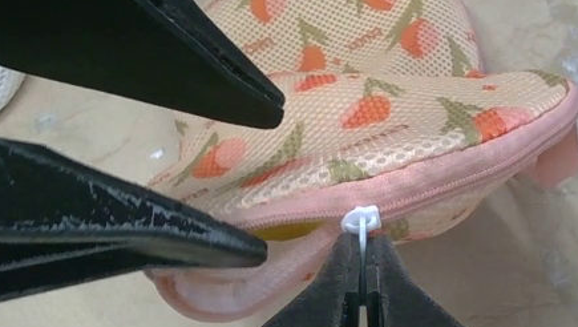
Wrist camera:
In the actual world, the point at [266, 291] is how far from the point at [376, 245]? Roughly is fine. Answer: 4 cm
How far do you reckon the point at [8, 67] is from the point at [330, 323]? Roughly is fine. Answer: 11 cm
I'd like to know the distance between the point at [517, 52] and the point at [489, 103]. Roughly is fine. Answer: 21 cm
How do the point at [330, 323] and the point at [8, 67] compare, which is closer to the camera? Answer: the point at [330, 323]
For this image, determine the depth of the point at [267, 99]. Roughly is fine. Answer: 16 cm
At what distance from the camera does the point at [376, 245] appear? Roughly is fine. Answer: 13 cm
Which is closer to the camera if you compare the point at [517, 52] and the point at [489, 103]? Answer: the point at [489, 103]
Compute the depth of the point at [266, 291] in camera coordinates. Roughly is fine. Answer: 16 cm
